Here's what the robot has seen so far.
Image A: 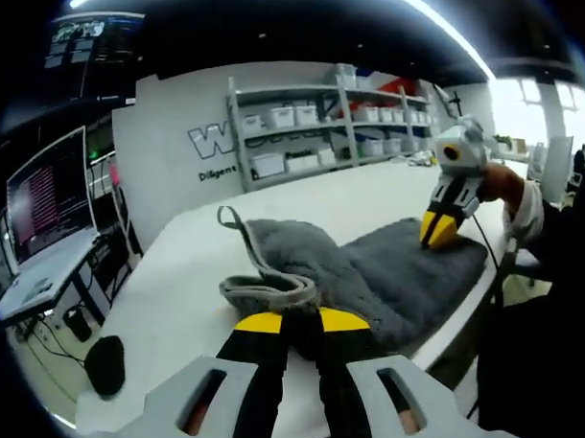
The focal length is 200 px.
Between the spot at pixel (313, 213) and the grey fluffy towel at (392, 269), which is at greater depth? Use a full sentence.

Between the spot at pixel (313, 213) and the grey fluffy towel at (392, 269), the one lying at greater depth is the spot at pixel (313, 213).

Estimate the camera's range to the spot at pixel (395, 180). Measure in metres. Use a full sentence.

From the lens, the spot at pixel (395, 180) is about 0.805 meters away.

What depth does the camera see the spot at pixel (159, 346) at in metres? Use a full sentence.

The spot at pixel (159, 346) is at a depth of 0.180 meters.

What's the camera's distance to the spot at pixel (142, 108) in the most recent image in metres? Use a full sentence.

From where the picture was taken, the spot at pixel (142, 108) in the most recent image is about 2.072 meters away.

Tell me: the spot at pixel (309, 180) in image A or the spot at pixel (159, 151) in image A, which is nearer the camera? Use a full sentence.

The nearer to the camera, of the spot at pixel (309, 180) in image A and the spot at pixel (159, 151) in image A, is the spot at pixel (309, 180) in image A.

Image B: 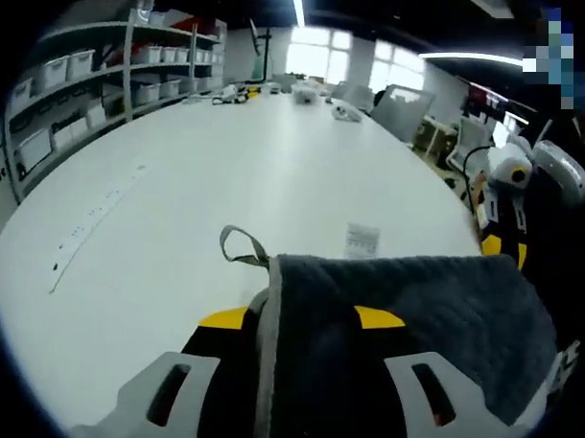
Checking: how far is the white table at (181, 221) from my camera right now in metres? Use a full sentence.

The camera depth at the white table at (181, 221) is 0.191 meters.

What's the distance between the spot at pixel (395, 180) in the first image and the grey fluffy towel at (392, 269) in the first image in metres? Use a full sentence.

The spot at pixel (395, 180) in the first image and the grey fluffy towel at (392, 269) in the first image are 0.722 meters apart.

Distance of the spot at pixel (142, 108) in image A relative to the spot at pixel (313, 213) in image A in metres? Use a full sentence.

The distance separating the spot at pixel (313, 213) in image A and the spot at pixel (142, 108) in image A is roughly 3.196 meters.

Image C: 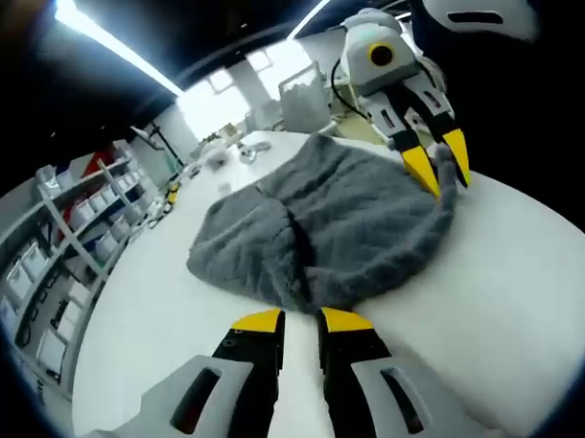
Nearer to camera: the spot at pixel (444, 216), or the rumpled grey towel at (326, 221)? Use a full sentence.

In this photo, of the spot at pixel (444, 216) and the rumpled grey towel at (326, 221), the one closer to the camera is the spot at pixel (444, 216).

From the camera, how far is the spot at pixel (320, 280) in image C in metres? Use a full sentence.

The photo places the spot at pixel (320, 280) in image C at a depth of 0.155 meters.

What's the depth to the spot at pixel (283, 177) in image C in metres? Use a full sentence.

The spot at pixel (283, 177) in image C lies at roughly 0.362 meters from the camera.

